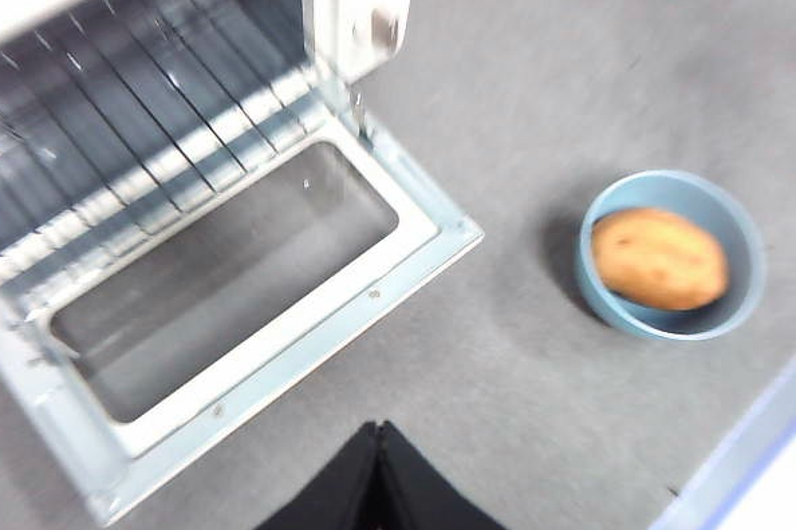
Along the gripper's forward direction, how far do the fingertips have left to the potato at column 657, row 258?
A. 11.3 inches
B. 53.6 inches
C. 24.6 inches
A.
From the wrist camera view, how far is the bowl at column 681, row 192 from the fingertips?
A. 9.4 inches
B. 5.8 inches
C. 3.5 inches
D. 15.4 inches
D.
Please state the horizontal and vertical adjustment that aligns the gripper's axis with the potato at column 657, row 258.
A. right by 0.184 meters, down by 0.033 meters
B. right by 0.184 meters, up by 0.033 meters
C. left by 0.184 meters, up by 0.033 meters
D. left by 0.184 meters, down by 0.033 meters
A.
